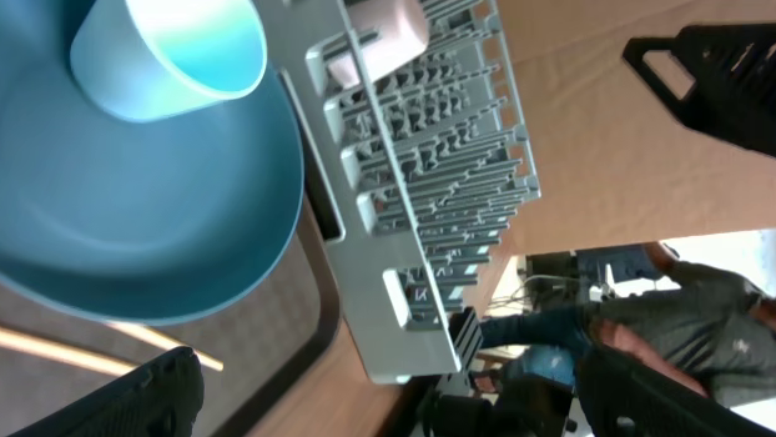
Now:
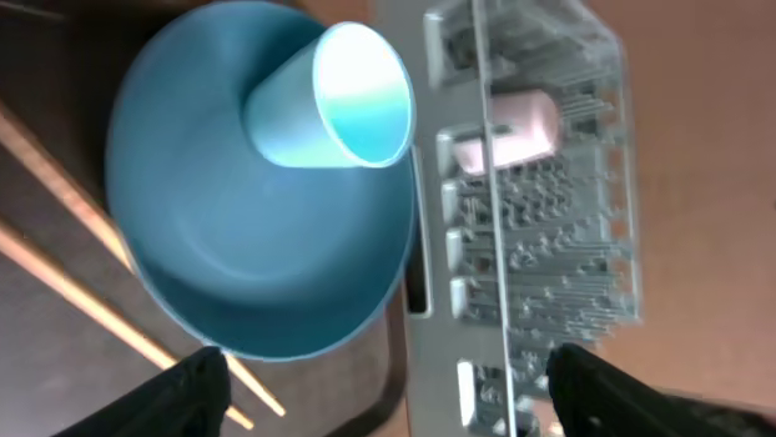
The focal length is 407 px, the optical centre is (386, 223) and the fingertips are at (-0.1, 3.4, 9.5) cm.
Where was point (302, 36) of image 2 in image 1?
out of view
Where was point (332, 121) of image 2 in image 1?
[171, 59]
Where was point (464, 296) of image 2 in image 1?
[372, 211]
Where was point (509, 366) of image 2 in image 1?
[428, 262]
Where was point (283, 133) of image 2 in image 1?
[123, 85]
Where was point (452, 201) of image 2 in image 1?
[336, 120]
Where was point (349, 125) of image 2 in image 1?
[196, 61]
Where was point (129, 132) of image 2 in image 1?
out of view
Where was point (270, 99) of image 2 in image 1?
[92, 48]
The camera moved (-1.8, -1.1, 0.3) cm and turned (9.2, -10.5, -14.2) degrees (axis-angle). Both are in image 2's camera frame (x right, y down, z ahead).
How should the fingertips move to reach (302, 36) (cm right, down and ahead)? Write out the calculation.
Match in image 1: out of view, so can't triangulate
Estimated depth ≈ 24.8 cm
Right of the camera = (x - centre x) * depth / focal length = (302 - 386) * 24.8 / 407 = -5.1 cm
Down from the camera = (y - centre y) * depth / focal length = (36 - 223) * 24.8 / 407 = -11.4 cm
Offset = (right, down, depth) - fingertips = (-5.1, -11.4, 24.8) - (-0.1, 3.4, 9.5) = (-5.0, -14.8, 15.3) cm
Between the fingers? no
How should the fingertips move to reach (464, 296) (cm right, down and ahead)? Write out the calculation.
Match in image 1: (372, 211)
Lens distortion: small
Corrected for the turn = (372, 211) rotated by (-9.2, 10.5, 14.2) degrees = (442, 283)
Parallax in x = 442 - 464 = -22 px
Pixels from centre = 442 - 386 = 56 px
Depth = (focal length * move right - pixels from centre * move ahead) / parallax = (407 * (-1.8) - 56 * 0.3) / (-22) = (-732.6 - 16.8) / (-22) = -749.4 / (-22) = 34.1 cm
Right of the camera = (x - centre x) * depth / focal length = (464 - 386) * 34.1 / 407 = 6.5 cm
Down from the camera = (y - centre y) * depth / focal length = (296 - 223) * 34.1 / 407 = 6.1 cm
Offset = (right, down, depth) - fingertips = (6.5, 6.1, 34.1) - (-0.1, 3.4, 9.5) = (6.6, 2.7, 24.6) cm
Between the fingers? no
